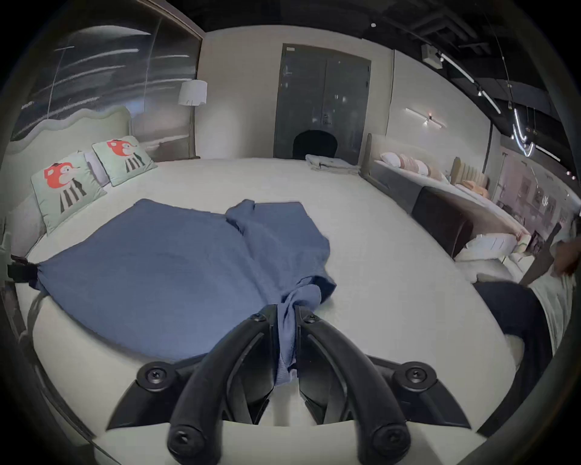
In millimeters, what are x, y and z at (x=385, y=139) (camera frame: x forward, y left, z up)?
(2232, -1532, 1521)

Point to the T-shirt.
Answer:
(163, 268)

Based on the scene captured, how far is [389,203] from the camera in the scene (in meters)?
0.60

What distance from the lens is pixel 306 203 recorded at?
19.62 inches

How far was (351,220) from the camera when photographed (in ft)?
1.43

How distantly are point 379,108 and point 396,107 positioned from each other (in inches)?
13.28

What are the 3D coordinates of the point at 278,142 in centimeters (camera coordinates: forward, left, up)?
(250.6, 18.8, 145.0)

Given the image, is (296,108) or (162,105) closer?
(162,105)

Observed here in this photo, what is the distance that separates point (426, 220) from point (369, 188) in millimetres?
1024

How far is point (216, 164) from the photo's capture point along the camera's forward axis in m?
0.94

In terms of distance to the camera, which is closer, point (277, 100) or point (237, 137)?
point (277, 100)

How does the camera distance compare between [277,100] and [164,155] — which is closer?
[164,155]

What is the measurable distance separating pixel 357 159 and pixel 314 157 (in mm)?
2064

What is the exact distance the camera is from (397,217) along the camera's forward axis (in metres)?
0.49

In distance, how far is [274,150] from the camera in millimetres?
2566

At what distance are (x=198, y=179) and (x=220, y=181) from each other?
125mm

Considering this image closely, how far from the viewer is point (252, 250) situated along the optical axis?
0.27 metres

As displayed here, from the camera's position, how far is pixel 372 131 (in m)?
2.36
